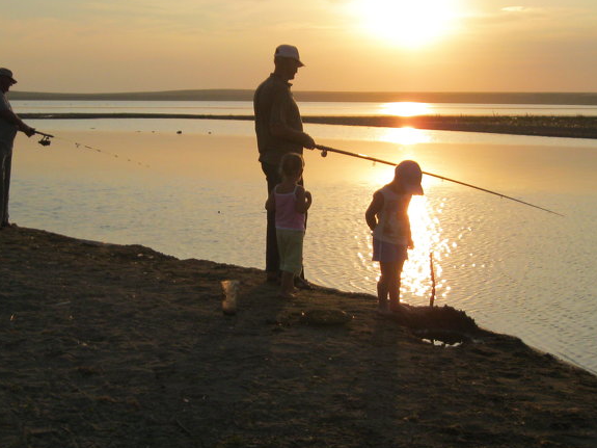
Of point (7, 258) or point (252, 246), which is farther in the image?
point (252, 246)

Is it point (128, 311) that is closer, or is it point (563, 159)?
point (128, 311)

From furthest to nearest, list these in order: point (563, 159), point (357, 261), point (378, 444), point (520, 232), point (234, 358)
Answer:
1. point (563, 159)
2. point (520, 232)
3. point (357, 261)
4. point (234, 358)
5. point (378, 444)

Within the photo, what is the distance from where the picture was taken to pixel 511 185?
69.7 feet

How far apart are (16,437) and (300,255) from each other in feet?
12.9

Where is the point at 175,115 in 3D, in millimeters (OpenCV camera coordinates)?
(-10612, -9338, 78085)

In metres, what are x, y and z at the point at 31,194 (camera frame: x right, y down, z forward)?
(-5.50, -0.60, 18.51)

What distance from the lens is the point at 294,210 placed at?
25.7 feet

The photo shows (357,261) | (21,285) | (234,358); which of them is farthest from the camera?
(357,261)

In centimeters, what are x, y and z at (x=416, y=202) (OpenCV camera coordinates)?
(233, -43, 1786)

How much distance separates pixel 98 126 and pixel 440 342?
5602cm

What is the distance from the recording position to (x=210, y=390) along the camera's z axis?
208 inches

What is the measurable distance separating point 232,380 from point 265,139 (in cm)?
334

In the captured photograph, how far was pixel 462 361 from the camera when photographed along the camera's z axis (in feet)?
21.0

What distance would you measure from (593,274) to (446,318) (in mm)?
4035

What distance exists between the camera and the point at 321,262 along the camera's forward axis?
11.2 meters

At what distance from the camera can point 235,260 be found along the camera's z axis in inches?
439

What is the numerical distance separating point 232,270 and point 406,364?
11.4 ft

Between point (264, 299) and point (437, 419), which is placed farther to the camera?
point (264, 299)

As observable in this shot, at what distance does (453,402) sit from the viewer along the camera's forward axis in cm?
543

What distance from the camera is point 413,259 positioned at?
1152 centimetres

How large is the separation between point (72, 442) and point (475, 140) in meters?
39.2

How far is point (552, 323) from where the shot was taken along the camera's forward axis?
8391mm
